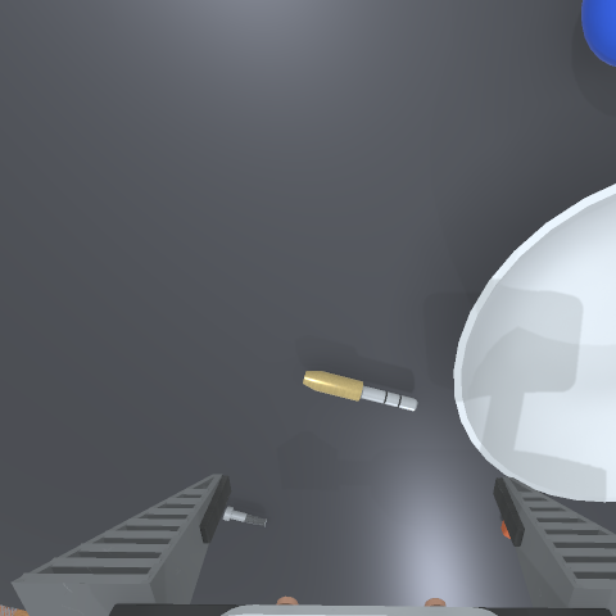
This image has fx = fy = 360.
Q1. What's the sideways correction so the jaws line up with the bolt at x=243, y=516 (m)? Round it.
A1. left 0.08 meters

Q2. Looking down the gripper's axis, how far ahead of the tips is pixel x=266, y=376 (m)? Round it.
A2. ~0.06 meters

Q3. How far should the end effector advance along its axis to be level with the bolt at x=243, y=516 (m)? Round it.
A3. ~0.06 meters

Q4. How far left or right of the fingertips is pixel x=108, y=385 (m)? Round it.
A4. left 0.14 meters

